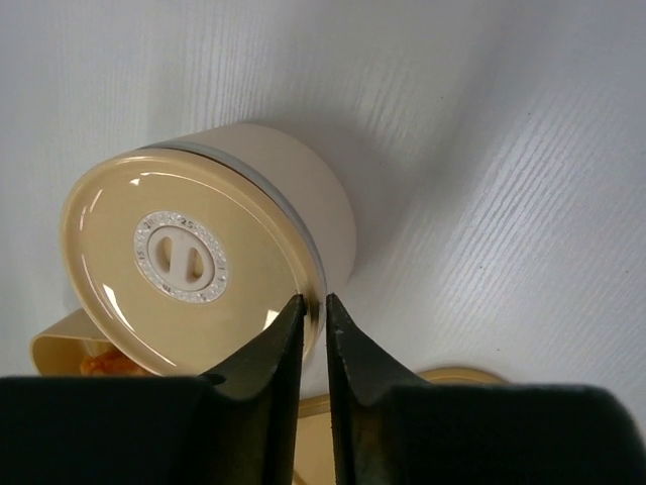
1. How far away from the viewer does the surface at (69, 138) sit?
24.5 centimetres
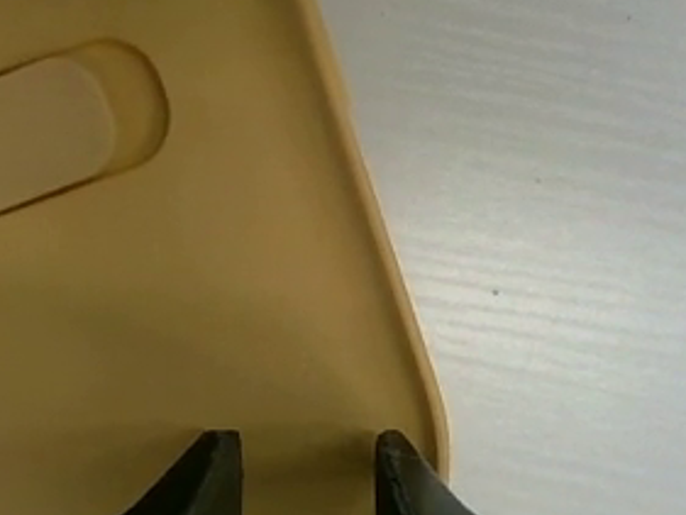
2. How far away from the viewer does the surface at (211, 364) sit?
14.4 centimetres
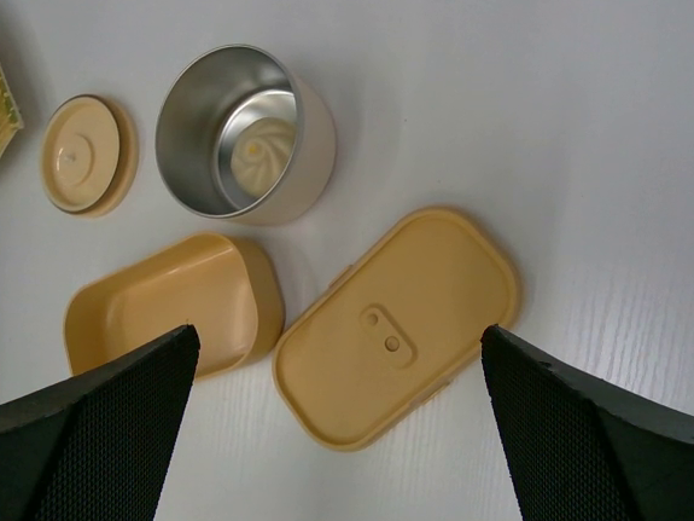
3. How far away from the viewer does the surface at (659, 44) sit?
27.2 centimetres
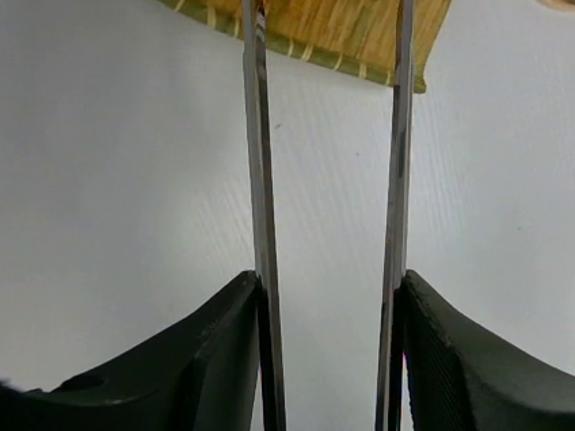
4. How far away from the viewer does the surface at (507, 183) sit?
35.9 centimetres
